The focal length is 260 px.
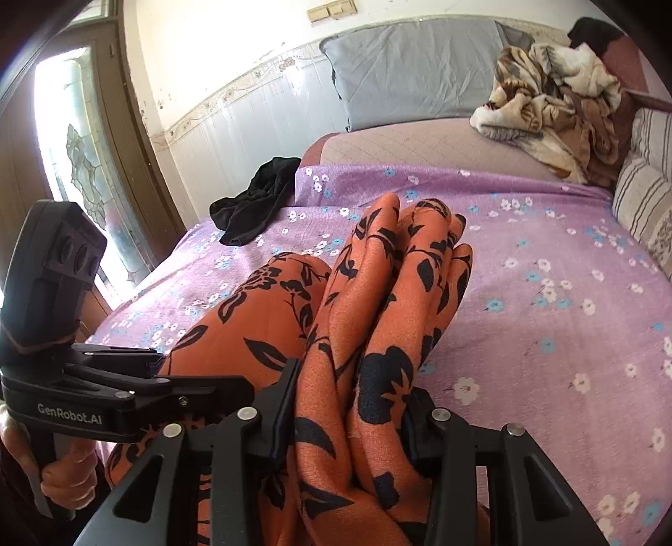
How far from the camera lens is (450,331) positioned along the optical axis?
9.95 inches

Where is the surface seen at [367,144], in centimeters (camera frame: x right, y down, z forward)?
(6.7, -37.7, 56.6)

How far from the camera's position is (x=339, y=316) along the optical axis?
0.334 feet

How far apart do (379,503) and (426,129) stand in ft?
2.242

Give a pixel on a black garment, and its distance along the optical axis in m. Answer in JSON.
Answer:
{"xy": [257, 202], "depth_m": 0.657}

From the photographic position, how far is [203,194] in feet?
3.708

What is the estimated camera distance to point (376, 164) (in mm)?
540

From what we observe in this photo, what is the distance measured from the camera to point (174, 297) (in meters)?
0.497

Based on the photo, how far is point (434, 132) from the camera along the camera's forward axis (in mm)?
503

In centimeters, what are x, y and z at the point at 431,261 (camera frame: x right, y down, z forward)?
(4.3, -1.6, 11.6)

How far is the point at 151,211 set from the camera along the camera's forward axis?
0.982 metres

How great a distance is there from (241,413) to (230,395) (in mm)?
49

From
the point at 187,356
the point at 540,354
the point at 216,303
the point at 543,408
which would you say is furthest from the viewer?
the point at 216,303

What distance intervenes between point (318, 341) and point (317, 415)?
3.1 centimetres

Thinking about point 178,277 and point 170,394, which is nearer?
point 170,394

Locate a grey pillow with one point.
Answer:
(410, 71)

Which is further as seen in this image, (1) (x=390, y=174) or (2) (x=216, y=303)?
(1) (x=390, y=174)

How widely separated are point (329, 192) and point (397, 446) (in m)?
0.623

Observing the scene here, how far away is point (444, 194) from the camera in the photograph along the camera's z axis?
0.501 metres
